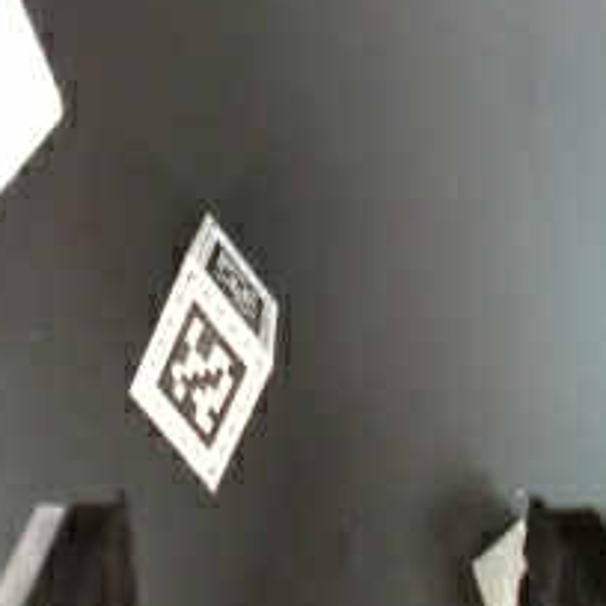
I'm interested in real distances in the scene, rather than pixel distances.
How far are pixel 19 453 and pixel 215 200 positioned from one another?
0.307 ft

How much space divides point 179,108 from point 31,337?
0.072 m

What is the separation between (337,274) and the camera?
163 millimetres

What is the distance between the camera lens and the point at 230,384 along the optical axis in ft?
0.453

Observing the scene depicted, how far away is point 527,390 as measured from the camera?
0.171 metres

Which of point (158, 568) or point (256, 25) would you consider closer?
point (256, 25)

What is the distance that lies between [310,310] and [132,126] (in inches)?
2.73

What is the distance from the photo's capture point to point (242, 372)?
13.7cm

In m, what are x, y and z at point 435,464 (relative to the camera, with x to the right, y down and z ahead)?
(0.049, 0.034, 0.176)

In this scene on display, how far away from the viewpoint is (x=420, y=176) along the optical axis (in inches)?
6.19

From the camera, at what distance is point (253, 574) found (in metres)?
0.185

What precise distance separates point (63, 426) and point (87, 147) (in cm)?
6.0

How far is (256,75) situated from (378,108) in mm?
40

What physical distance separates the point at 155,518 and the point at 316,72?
4.38 inches

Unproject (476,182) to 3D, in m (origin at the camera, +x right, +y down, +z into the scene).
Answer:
(0.058, -0.023, 0.157)

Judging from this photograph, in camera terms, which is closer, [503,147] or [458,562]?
[503,147]

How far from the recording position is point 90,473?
0.177 m

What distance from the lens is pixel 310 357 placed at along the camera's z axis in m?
0.169

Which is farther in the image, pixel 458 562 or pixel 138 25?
pixel 458 562

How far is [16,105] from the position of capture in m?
0.153

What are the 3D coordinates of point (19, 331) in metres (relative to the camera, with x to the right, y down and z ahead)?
(-0.101, 0.006, 0.167)
